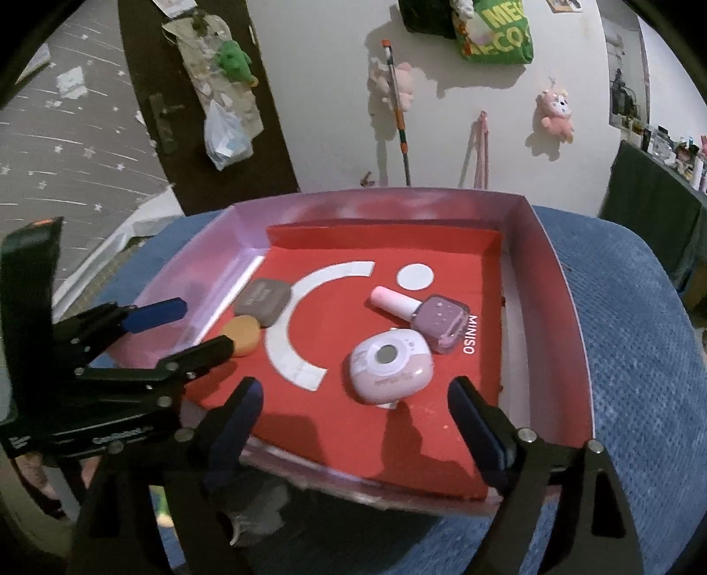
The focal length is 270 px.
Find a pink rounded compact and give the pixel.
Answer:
(390, 369)

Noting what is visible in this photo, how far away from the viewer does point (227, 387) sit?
19.3 cm

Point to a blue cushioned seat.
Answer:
[636, 354]

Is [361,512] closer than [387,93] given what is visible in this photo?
Yes

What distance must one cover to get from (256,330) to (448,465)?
6.71 inches

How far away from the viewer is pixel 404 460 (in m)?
0.135

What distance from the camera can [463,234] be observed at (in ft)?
0.742

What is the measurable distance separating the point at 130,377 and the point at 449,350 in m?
0.193

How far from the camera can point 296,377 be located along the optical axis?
0.626ft

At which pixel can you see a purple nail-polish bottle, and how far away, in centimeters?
(435, 321), 17.7 centimeters

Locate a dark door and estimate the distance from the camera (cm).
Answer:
[190, 111], 70.2 cm

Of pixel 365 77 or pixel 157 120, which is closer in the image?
pixel 157 120

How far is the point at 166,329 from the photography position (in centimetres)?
22.2

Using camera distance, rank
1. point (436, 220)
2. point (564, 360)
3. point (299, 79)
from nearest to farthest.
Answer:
point (564, 360) → point (436, 220) → point (299, 79)

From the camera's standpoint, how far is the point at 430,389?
6.44 inches

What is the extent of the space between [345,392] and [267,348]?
3.13 inches

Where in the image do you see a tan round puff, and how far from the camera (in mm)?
[241, 334], 207 mm

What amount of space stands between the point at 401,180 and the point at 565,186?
35.54 inches

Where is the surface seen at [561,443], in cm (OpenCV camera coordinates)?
(9.3, 6.1, 8.3)

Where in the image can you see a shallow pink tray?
(548, 274)

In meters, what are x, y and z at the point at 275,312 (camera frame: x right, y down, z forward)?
(-0.068, 0.005, 0.229)

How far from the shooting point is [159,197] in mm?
663

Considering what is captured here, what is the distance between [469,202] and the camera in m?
0.209
